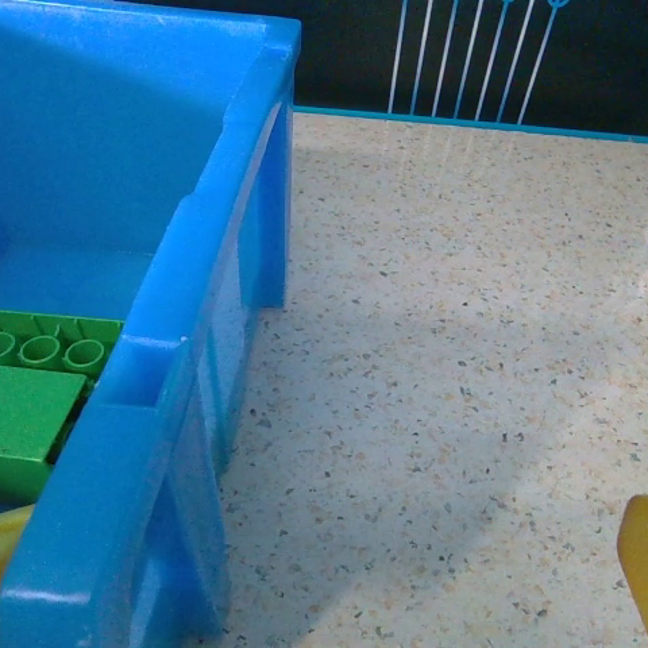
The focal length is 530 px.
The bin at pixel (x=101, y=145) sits 19.9 centimetres from the gripper's fingertips.
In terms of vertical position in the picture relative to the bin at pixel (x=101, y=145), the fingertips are further down.
